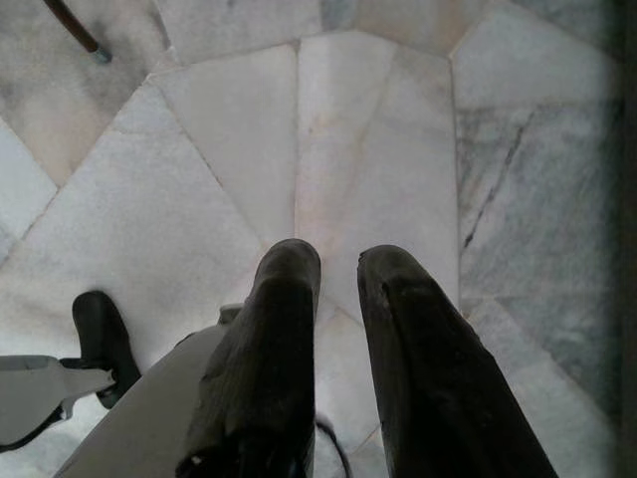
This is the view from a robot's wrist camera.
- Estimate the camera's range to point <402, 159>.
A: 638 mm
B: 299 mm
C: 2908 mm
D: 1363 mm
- A
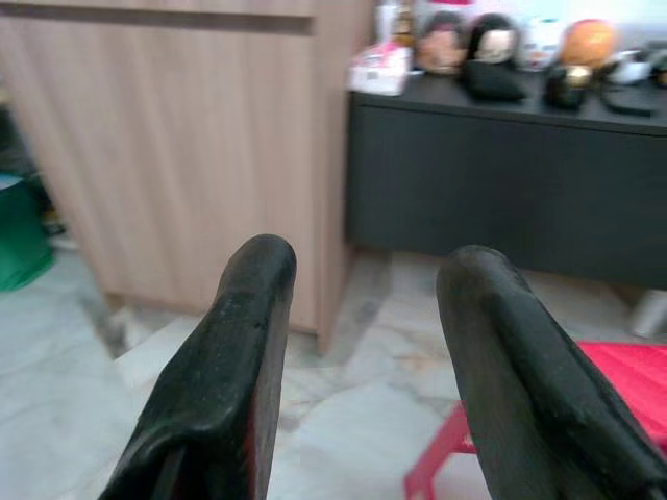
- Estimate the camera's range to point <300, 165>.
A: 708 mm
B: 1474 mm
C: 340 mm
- A
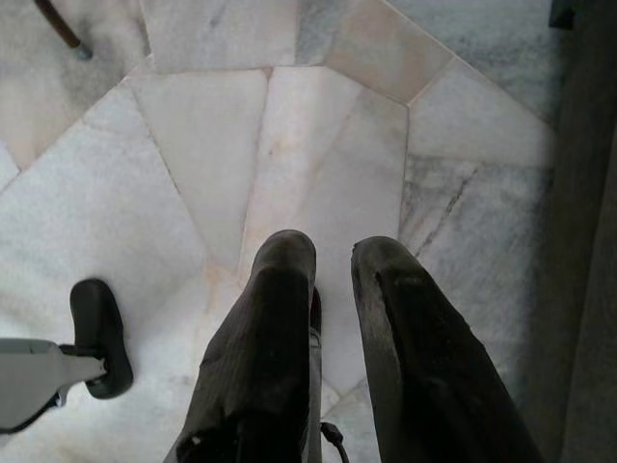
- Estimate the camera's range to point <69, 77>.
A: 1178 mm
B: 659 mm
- B
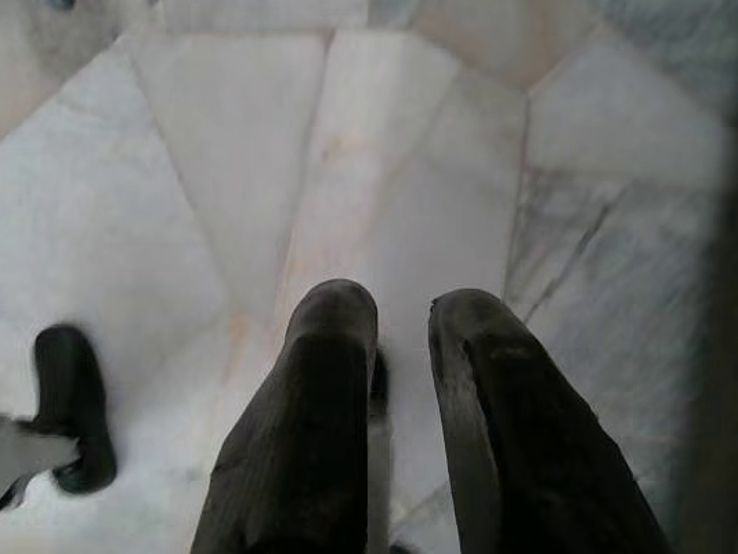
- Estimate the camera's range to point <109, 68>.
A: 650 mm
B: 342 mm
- A
